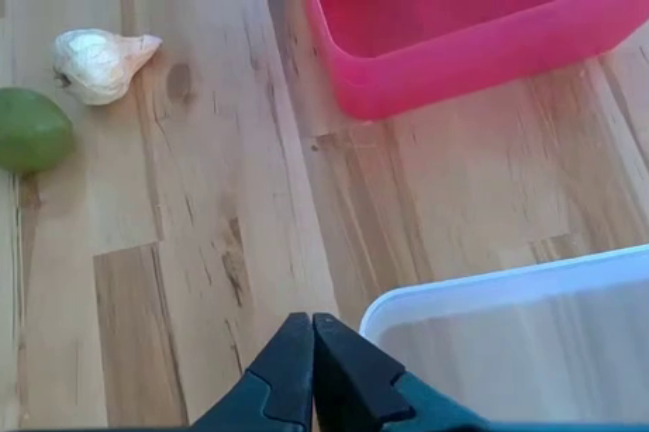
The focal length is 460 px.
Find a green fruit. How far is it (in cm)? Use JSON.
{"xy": [14, 125], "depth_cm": 24.8}
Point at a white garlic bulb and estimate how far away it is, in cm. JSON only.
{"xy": [99, 56], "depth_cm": 25.5}
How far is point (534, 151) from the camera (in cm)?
25.0
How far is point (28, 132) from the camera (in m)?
0.250
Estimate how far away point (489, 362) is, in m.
0.226
